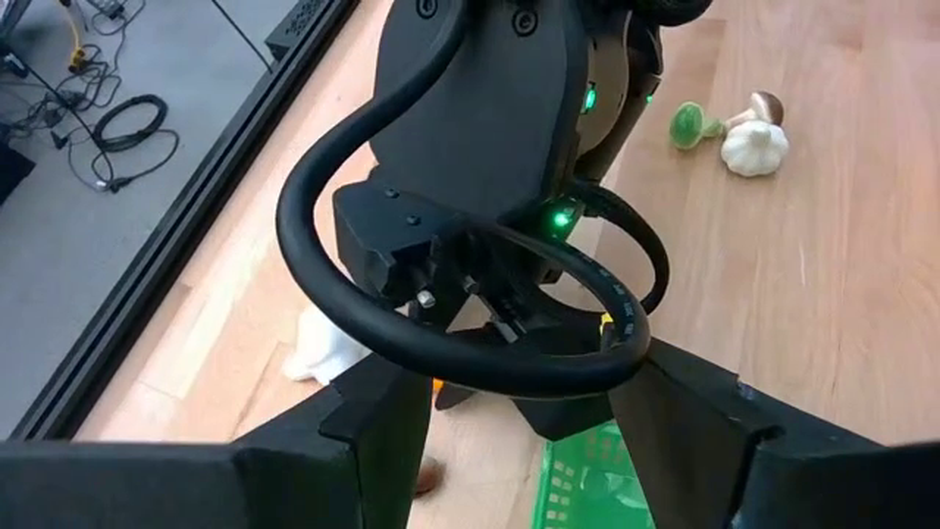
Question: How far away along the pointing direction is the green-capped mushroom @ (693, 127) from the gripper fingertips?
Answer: Estimated 23.4 centimeters.

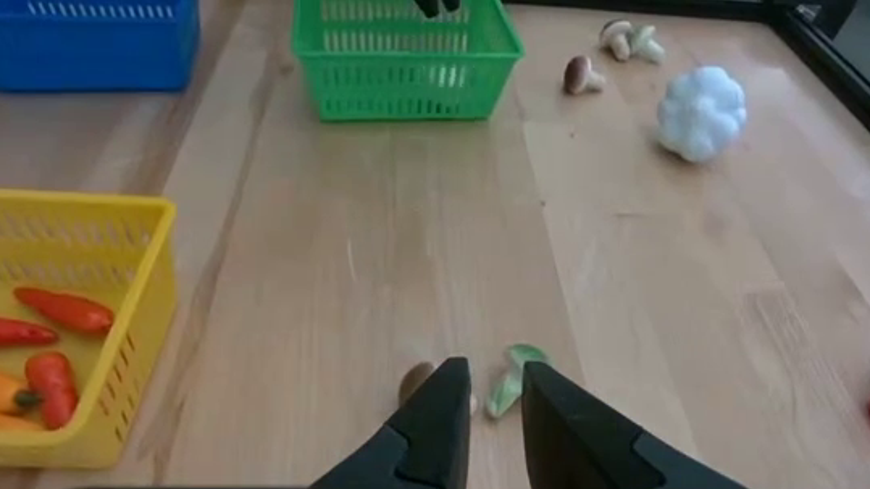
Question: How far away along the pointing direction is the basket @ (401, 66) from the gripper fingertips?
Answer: Estimated 27.9 centimeters.

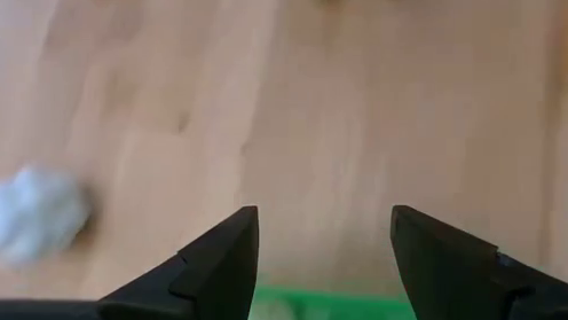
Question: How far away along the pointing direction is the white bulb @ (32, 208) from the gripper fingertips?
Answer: Estimated 10.2 centimeters.

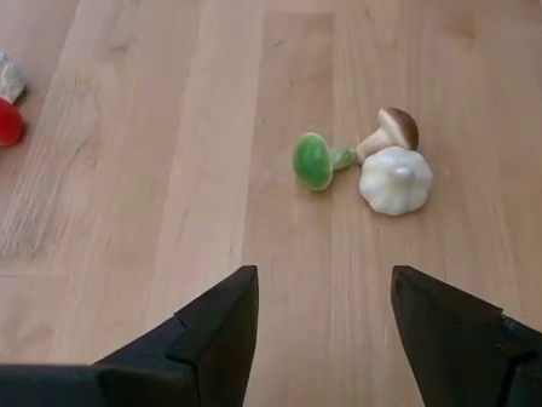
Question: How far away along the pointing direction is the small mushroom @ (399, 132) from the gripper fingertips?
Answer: Estimated 11.2 centimeters.

